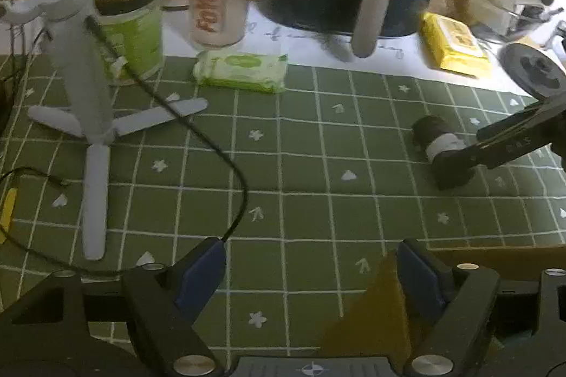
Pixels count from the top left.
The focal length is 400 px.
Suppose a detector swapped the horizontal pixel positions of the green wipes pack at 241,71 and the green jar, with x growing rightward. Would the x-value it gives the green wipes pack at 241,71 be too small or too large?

too small

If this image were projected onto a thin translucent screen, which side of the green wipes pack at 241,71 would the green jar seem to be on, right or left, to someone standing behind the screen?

right

